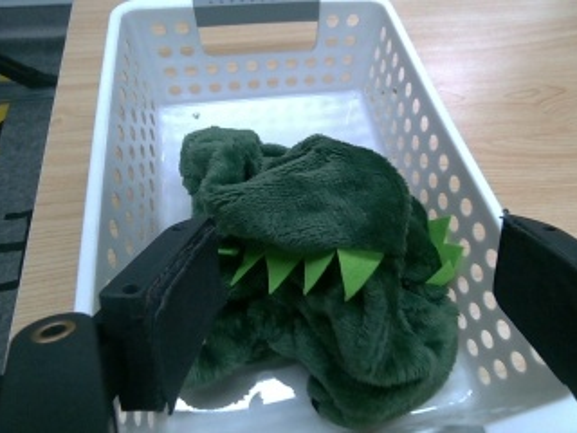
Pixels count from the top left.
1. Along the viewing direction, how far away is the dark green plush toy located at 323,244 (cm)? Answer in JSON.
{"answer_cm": 13.8}
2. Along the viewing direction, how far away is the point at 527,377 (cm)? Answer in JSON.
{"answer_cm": 15.6}
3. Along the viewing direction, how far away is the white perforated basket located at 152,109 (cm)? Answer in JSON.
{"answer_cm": 27.8}
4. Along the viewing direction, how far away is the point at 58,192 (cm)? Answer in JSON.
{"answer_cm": 25.7}
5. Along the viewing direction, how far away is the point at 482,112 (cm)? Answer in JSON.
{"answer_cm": 30.7}
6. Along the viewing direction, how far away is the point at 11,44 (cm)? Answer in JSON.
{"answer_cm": 126.3}
